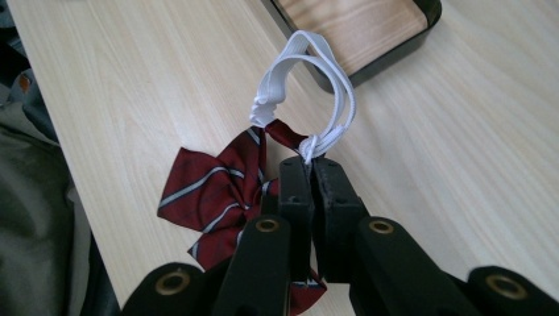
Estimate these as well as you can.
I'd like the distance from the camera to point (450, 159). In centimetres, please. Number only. 21.2
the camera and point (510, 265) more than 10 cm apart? Yes.
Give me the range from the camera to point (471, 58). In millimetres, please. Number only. 221
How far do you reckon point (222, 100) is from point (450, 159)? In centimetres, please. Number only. 18.7
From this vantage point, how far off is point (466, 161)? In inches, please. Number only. 8.3
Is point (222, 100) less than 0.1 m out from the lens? No.
